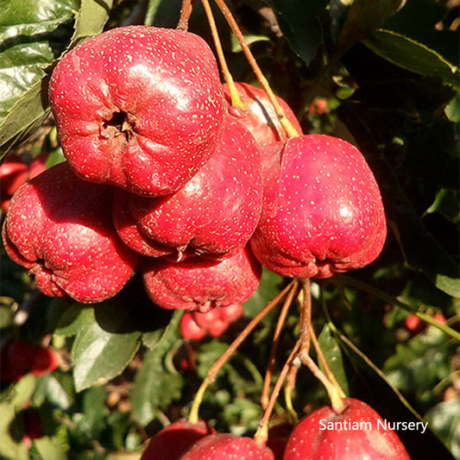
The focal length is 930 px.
i wonder if the glossy red apple-like fruit at (139, 107) is wider than 6 centimeters
(yes/no) No.
